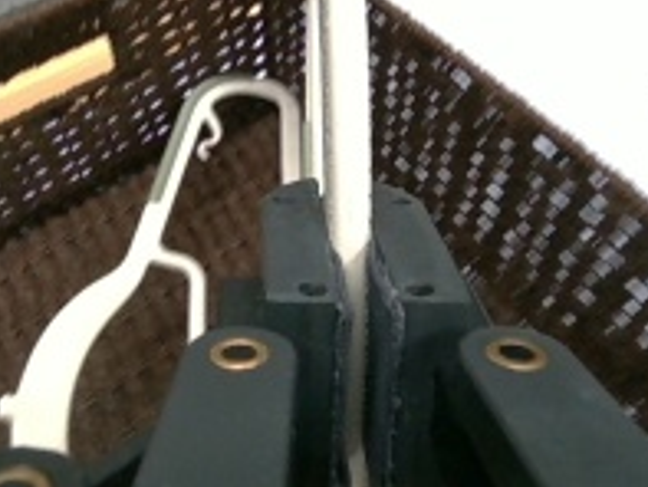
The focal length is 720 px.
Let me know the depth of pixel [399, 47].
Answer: 29.8 centimetres.
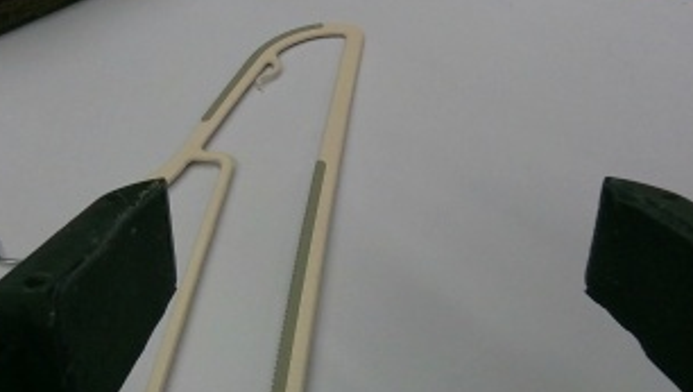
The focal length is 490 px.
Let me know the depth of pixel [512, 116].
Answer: 28.6 centimetres.
